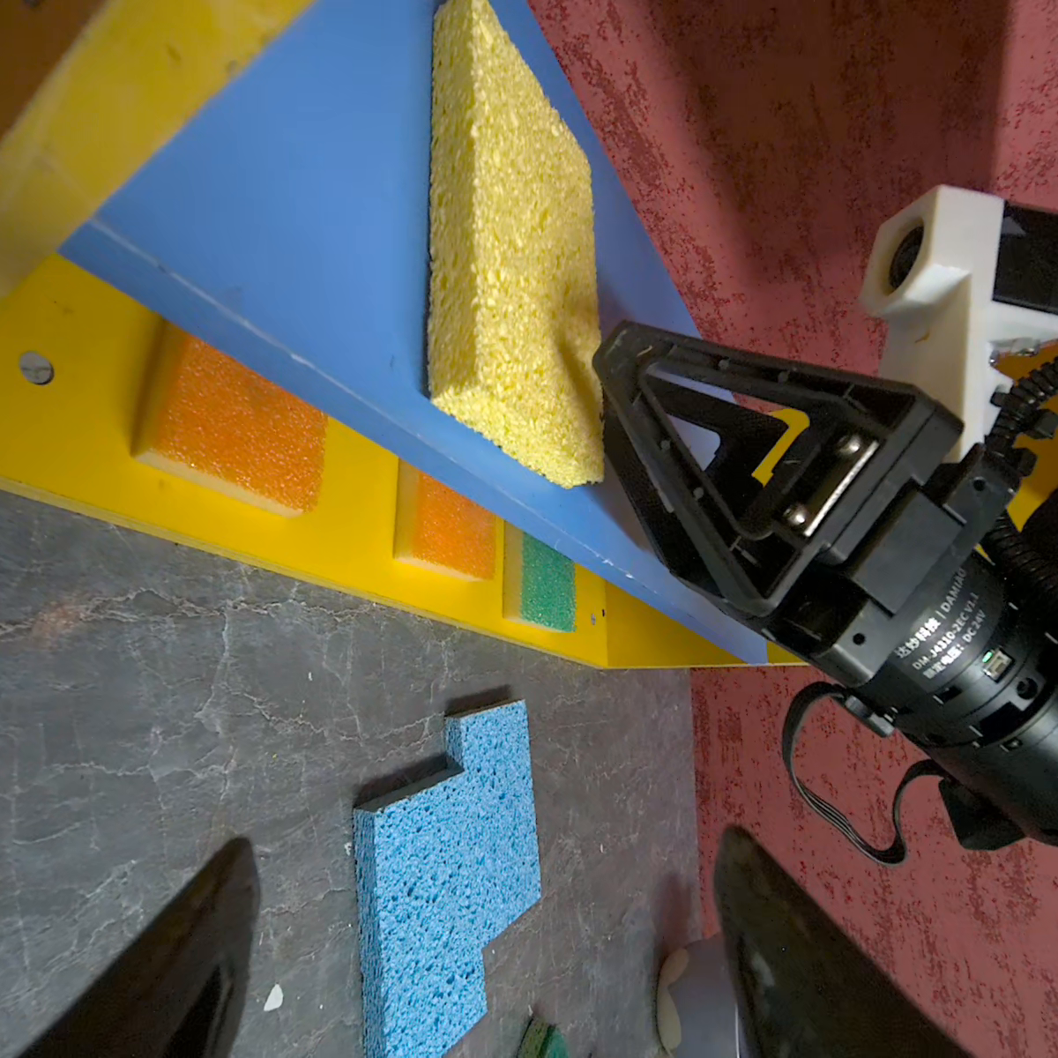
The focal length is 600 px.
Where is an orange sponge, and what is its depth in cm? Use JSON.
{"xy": [232, 431], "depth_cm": 23.0}
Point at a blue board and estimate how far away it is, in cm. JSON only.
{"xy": [261, 236], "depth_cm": 11.4}
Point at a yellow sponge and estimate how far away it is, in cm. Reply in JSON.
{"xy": [514, 288], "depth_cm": 16.0}
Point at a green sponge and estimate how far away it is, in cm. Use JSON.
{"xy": [537, 570], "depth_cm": 41.2}
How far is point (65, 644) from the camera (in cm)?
20.2
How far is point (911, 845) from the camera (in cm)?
64.9
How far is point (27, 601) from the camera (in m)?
0.20
